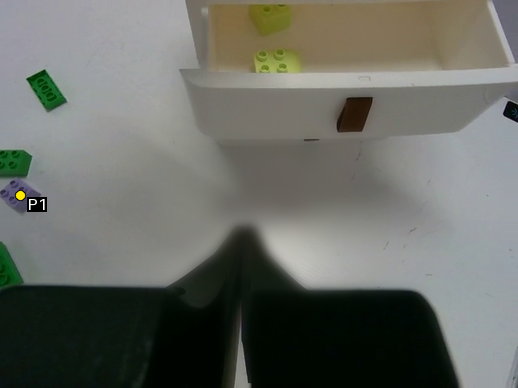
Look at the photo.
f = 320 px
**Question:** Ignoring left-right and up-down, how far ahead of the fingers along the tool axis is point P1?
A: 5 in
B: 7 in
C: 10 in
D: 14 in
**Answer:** B: 7 in

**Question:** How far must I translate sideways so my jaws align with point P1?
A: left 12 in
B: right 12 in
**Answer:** A: left 12 in

